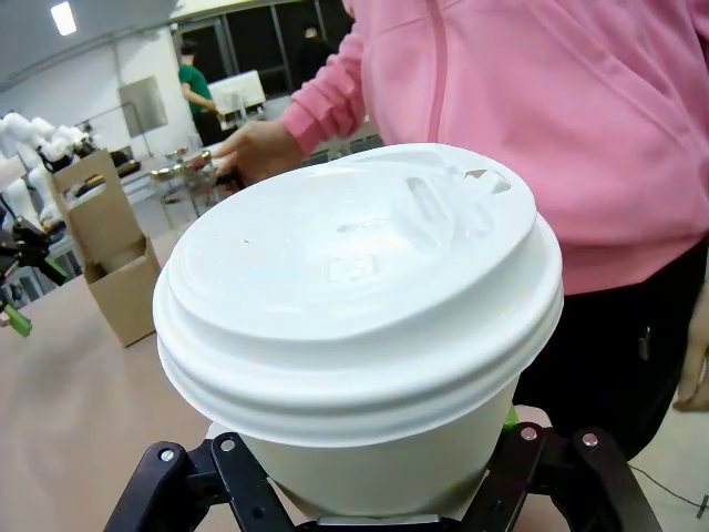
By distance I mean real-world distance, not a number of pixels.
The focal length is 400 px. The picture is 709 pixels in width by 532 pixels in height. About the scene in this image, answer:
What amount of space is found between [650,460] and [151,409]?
1.30 meters

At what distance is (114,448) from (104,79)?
6103 millimetres

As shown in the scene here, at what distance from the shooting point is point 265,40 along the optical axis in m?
5.43

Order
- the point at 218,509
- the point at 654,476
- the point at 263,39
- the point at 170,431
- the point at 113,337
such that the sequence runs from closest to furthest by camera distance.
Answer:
the point at 218,509, the point at 170,431, the point at 113,337, the point at 654,476, the point at 263,39

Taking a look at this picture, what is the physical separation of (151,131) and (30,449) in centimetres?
599.0

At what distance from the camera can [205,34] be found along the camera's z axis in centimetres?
496.2

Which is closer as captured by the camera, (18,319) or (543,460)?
(543,460)

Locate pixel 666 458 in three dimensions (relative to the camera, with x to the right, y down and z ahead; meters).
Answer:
(0.950, 0.561, 0.869)

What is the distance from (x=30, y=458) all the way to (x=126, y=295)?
0.22 metres

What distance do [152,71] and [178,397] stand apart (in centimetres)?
611.7

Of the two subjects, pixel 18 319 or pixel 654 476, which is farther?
pixel 654 476

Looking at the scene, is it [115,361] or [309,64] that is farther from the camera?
[309,64]

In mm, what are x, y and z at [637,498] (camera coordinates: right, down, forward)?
(61, 48, 61)

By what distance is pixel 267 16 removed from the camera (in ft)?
17.30

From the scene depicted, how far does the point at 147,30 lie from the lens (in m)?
4.55

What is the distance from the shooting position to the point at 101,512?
0.759 feet

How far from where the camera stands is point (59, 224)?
1951mm

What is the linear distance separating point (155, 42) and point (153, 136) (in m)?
1.45

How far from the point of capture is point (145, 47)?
4.63 meters

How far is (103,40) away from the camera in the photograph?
13.856ft

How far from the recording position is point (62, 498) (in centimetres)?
24.2

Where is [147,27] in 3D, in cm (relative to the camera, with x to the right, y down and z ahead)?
(-300.4, -358.5, 451.0)

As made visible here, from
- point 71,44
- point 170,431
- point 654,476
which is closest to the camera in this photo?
point 170,431
